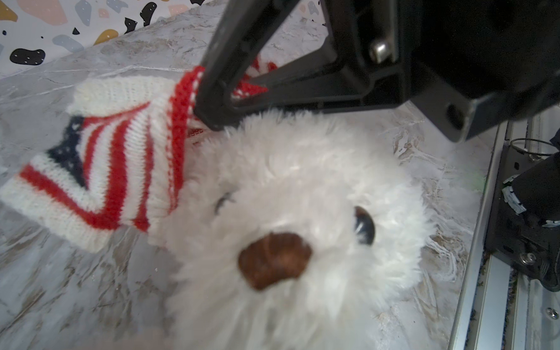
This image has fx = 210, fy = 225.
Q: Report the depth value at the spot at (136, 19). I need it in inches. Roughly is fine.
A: 20 in
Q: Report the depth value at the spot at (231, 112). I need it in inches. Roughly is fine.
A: 3 in
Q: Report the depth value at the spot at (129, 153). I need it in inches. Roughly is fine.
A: 4 in
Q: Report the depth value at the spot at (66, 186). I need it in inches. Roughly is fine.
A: 4 in
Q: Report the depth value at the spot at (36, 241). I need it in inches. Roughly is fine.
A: 9 in
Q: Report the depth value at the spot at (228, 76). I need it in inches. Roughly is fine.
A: 3 in
